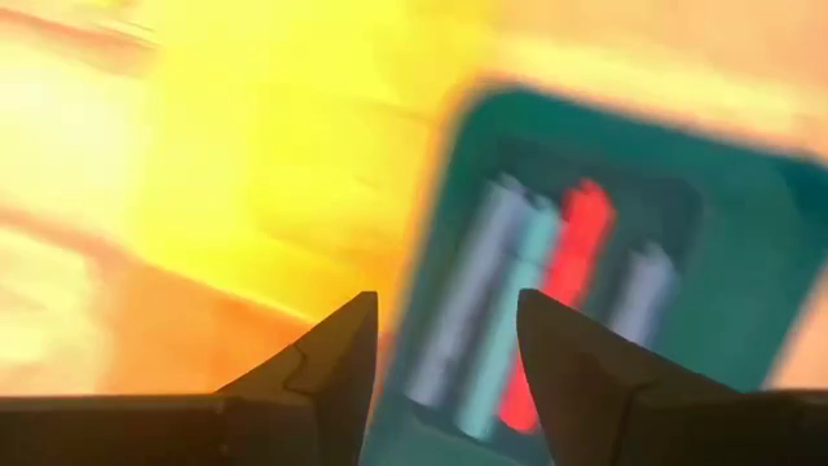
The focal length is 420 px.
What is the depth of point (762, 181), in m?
0.181
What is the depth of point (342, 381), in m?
0.067
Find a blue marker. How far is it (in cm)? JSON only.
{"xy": [496, 356], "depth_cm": 21.8}
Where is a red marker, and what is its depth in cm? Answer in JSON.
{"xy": [588, 207], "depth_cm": 19.8}
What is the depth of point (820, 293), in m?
0.182
